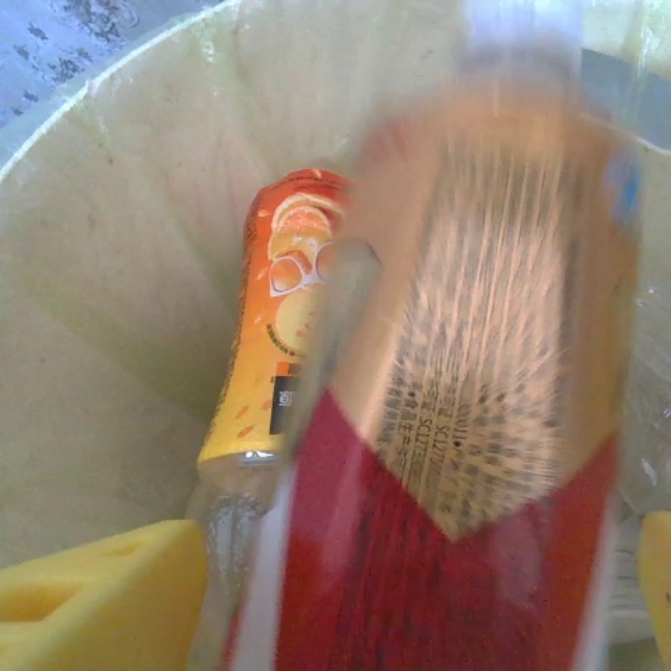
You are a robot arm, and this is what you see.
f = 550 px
For a time-of-flight sensor at the lens, would the red-label bottle at (484, 364) or the orange bottle at (267, 322) return its echo earlier? Answer the orange bottle at (267, 322) or the red-label bottle at (484, 364). -> the red-label bottle
If a tool sweeps the orange bottle at (267, 322) leftward in the camera image, does the orange bottle at (267, 322) get closer to the red-label bottle at (484, 364)? -> no
For someone opposite the camera, to bring the red-label bottle at (484, 364) closer to the orange bottle at (267, 322), should I say move it to your right or left? -> right
With fake shallow focus locked on the nearest part of the scene, which of the red-label bottle at (484, 364) or the orange bottle at (267, 322) would look crisper? -> the red-label bottle
